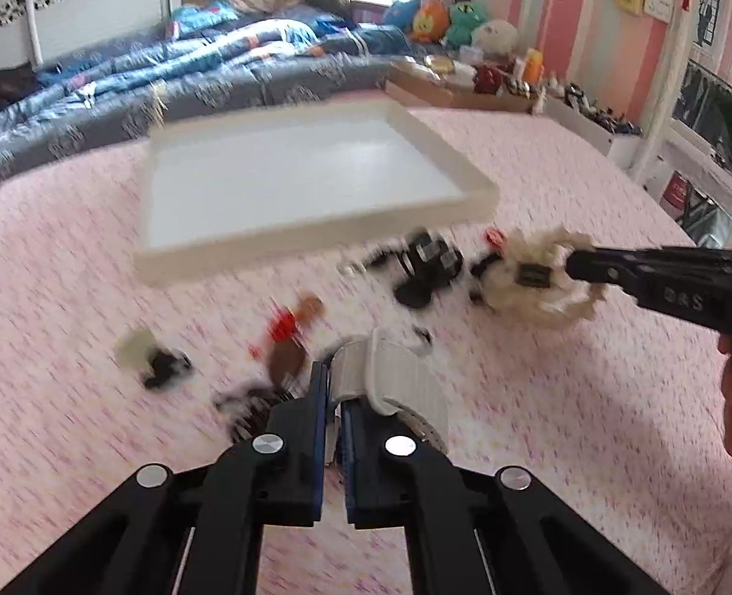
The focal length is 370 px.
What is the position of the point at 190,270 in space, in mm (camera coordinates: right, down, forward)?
(-128, -19, 250)

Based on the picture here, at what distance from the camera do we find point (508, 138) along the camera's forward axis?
51.4 centimetres

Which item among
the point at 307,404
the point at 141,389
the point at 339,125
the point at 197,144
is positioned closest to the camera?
the point at 307,404

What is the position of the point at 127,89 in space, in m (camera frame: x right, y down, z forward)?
(-0.842, -0.749, 0.973)

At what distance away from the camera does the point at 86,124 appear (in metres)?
0.54

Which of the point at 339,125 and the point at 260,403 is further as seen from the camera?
the point at 339,125

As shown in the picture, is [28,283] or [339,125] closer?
[28,283]

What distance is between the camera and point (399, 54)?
3.372ft

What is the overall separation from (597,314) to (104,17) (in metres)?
2.85

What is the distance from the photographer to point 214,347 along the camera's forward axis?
225mm

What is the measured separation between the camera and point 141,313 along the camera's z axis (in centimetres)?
23.2

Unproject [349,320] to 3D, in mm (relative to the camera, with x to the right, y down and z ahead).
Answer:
(-11, 16, 254)

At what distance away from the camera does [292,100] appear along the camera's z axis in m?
0.74

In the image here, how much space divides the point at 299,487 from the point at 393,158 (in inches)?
15.76

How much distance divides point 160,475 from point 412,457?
0.05 m

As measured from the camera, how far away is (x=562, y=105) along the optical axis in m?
0.73

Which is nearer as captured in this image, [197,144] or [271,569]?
[271,569]

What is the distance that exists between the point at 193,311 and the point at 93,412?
4.00 inches

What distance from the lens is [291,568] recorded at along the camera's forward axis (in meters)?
0.15

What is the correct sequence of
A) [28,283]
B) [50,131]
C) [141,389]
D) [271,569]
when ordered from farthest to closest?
[50,131], [28,283], [141,389], [271,569]

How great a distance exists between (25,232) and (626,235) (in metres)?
0.71

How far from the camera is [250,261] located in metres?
0.27

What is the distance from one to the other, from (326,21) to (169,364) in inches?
83.70
